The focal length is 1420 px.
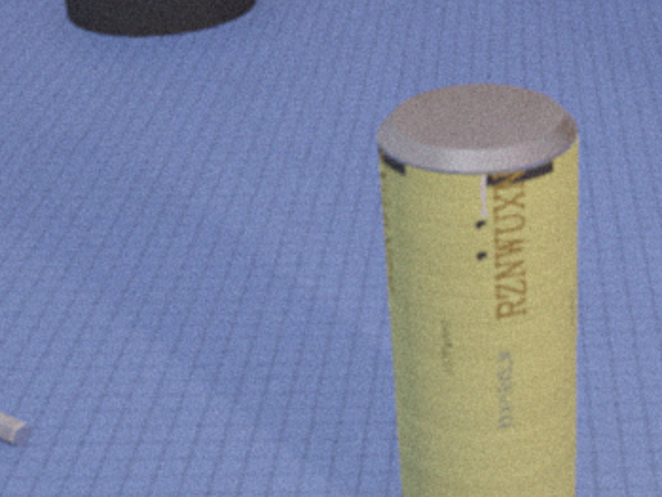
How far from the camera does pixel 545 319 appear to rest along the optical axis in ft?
1.23

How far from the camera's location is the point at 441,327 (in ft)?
1.23

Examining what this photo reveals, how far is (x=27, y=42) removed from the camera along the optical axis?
0.86 m

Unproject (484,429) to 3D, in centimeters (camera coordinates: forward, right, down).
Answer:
(38.7, 4.2, 5.0)

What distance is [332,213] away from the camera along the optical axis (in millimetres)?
631

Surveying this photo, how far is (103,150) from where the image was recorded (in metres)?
0.71

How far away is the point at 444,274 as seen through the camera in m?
0.37

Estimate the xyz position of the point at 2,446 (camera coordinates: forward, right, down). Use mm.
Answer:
(492, -109, 67)

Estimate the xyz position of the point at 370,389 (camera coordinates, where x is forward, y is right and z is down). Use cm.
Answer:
(50.4, 1.4, 5.0)

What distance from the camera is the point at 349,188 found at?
0.65m

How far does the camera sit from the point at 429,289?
372 millimetres

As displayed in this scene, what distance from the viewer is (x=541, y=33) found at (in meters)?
0.82
